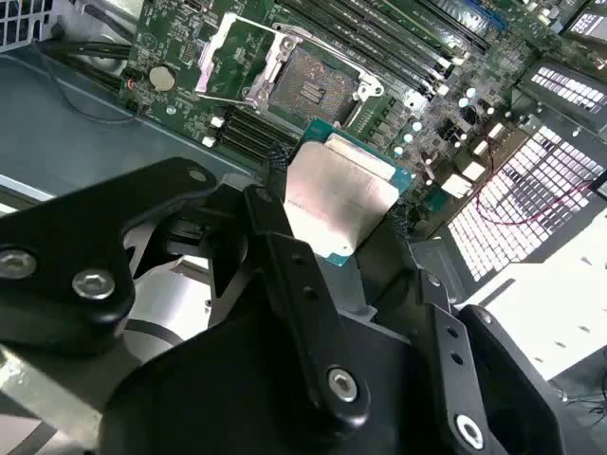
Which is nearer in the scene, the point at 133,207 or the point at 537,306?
the point at 133,207

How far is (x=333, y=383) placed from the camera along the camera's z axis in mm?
62

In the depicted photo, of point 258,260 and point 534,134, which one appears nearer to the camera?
point 258,260

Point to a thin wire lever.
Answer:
(327,45)

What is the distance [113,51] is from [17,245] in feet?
1.001

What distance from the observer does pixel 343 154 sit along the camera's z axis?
136 millimetres

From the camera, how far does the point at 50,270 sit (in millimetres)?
62

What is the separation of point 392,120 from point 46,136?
0.853ft

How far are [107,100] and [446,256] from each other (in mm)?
318

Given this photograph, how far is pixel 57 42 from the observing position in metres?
0.301

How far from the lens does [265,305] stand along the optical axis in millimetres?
79

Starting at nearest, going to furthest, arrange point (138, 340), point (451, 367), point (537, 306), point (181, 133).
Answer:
point (451, 367) → point (181, 133) → point (138, 340) → point (537, 306)

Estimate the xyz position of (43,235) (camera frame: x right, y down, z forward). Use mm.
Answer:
(-47, 2, 68)

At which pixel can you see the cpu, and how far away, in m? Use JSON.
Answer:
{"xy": [337, 194], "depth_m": 0.142}

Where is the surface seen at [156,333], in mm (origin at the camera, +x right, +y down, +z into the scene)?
(-144, 107, 371)

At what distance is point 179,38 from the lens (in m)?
0.293

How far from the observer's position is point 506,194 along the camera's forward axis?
0.293m

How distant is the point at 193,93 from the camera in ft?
1.039

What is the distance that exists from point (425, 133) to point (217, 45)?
7.43 inches
